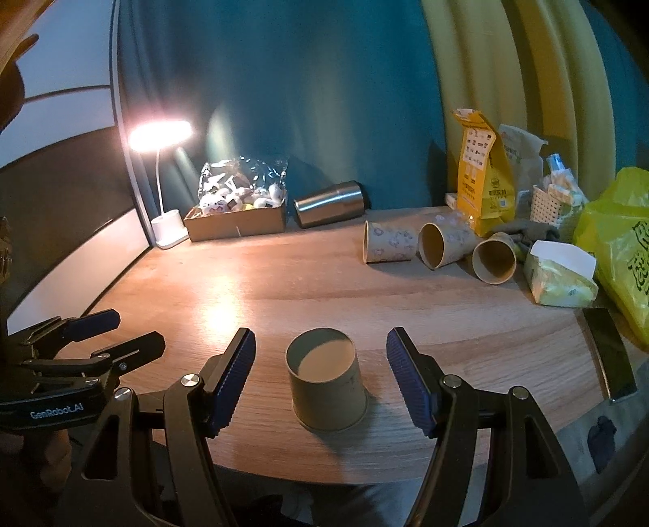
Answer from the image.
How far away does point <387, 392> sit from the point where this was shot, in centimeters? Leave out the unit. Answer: 22.2
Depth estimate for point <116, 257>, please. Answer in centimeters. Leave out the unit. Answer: 47.7
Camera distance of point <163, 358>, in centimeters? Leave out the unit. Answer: 27.8
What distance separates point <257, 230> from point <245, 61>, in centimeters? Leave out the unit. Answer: 43.9
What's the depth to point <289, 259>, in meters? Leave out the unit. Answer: 0.469
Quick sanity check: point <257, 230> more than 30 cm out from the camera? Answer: yes
